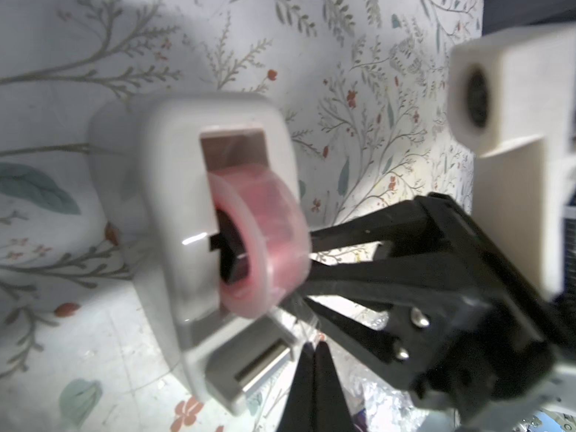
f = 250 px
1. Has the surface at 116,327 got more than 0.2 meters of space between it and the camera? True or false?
false
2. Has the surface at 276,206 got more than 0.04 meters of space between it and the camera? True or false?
true
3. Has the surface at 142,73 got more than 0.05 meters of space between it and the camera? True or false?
true
